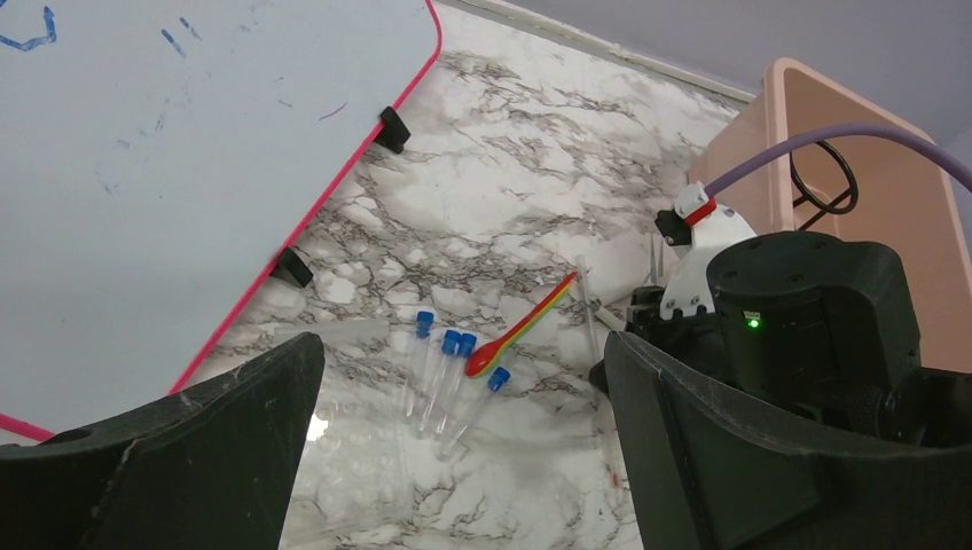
In the left-right direction, the whiteboard at <190, 111> is displaced from the claw by 16.6 centimetres to the left.
Measured along the approach axis, the fingertips are short of the whiteboard at <190, 111> by 17.9 centimetres.
